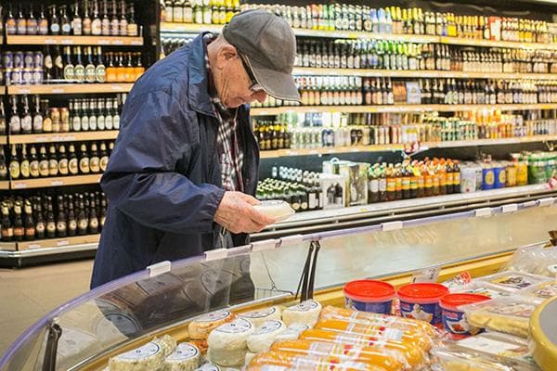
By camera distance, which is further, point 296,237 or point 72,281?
point 72,281

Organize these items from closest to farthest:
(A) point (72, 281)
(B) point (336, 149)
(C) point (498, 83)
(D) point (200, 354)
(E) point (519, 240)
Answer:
(D) point (200, 354)
(E) point (519, 240)
(A) point (72, 281)
(B) point (336, 149)
(C) point (498, 83)

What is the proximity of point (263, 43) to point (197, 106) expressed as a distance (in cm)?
28

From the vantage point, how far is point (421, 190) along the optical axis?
750 centimetres

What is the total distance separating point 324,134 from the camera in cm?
686

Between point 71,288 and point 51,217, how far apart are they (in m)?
1.01

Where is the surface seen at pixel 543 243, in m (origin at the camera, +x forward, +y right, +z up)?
(2.73, 1.07, -0.23)

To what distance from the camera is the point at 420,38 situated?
7.50 meters

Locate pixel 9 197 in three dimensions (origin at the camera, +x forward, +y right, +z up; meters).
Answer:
(5.93, -2.34, -0.10)

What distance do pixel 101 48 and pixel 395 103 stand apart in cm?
318

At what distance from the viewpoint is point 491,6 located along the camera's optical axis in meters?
8.87

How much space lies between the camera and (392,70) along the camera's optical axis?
286 inches

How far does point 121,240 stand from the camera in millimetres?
2137

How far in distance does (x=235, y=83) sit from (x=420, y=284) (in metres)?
0.84

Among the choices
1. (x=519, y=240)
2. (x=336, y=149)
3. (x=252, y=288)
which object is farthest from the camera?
(x=336, y=149)

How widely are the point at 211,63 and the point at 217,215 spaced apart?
543mm

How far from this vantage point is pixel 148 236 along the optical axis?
6.98 feet

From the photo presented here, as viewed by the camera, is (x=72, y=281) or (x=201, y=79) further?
(x=72, y=281)

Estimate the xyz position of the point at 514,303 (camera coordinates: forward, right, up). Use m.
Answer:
(1.64, 0.57, -0.29)

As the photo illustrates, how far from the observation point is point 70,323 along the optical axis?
1.47 m

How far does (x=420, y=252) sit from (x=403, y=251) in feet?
0.34

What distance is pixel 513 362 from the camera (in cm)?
133

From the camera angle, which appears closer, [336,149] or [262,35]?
[262,35]
